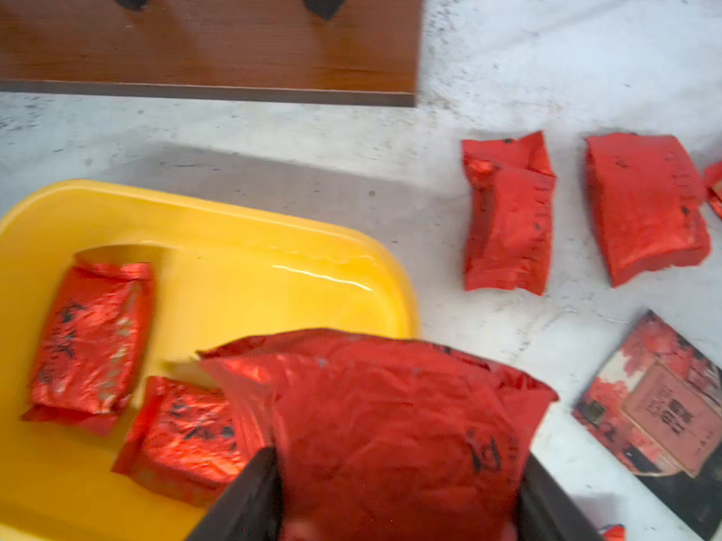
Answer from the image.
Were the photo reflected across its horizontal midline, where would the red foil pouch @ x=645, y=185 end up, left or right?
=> right
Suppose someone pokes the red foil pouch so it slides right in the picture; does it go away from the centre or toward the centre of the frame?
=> away from the centre
